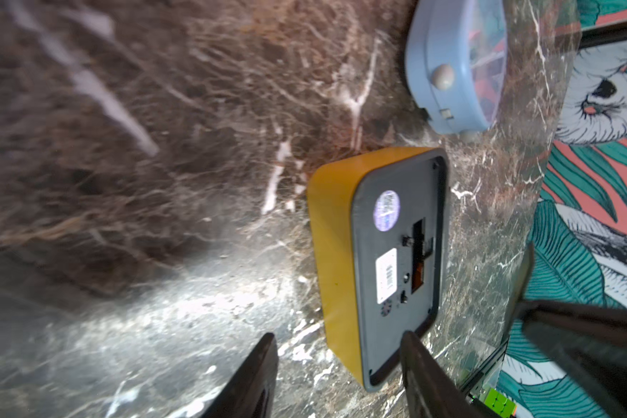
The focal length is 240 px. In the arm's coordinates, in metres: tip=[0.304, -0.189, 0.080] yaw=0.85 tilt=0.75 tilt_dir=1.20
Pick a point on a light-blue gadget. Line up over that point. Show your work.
Light-blue gadget: pixel (456, 52)
Where the gripper would land: (265, 280)
Gap right in the image: about 0.102 m
Gap up in the image: about 0.122 m
Image right, in the arm's axes = (cos(yaw), sin(yaw)) = (cos(0.85), sin(0.85)) = (0.660, 0.751)
Image up, in the arm's axes = (-sin(yaw), cos(yaw)) = (-0.751, 0.660)
Move = gap right * image right + gap up * image up = 0.102 * (0.660, 0.751) + 0.122 * (-0.751, 0.660) = (-0.024, 0.157) m
Target = tip + move = (0.304, -0.189) + (-0.024, 0.157) = (0.280, -0.032) m
Distance to move = sqrt((-0.024)^2 + 0.157^2) = 0.159 m
Lined up before moving (within 0.02 m)? 0.159 >= 0.02, so no
